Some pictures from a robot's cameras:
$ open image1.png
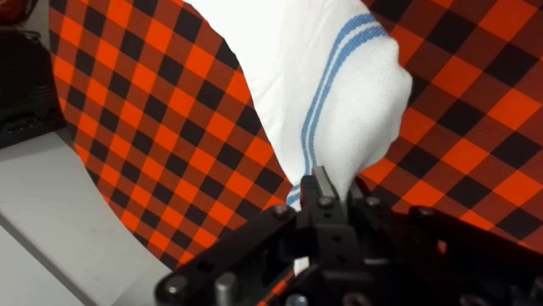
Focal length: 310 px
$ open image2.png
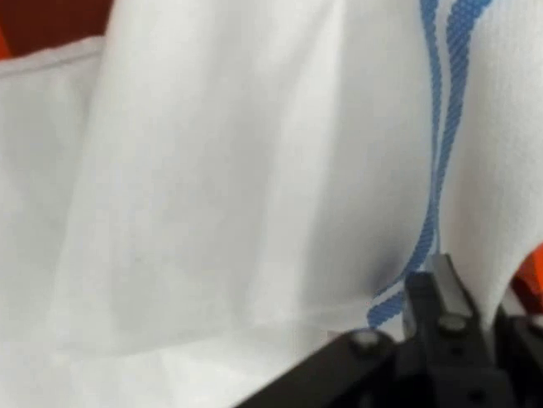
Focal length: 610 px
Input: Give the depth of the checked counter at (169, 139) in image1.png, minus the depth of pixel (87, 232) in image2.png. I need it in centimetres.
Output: 35.6
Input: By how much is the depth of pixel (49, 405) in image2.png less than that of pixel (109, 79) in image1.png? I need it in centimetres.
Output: 34.1
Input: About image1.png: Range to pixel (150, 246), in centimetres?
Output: 70.7
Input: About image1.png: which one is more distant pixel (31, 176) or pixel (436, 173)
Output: pixel (31, 176)
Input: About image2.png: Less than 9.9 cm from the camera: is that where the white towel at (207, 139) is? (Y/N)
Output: N
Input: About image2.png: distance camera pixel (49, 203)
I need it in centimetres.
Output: 23.0
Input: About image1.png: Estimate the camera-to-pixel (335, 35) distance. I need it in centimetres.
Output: 17.4
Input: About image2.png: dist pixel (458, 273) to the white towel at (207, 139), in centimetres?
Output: 10.6
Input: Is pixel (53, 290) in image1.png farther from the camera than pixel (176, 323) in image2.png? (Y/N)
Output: Y
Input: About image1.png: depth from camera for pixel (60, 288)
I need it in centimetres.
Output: 119.2
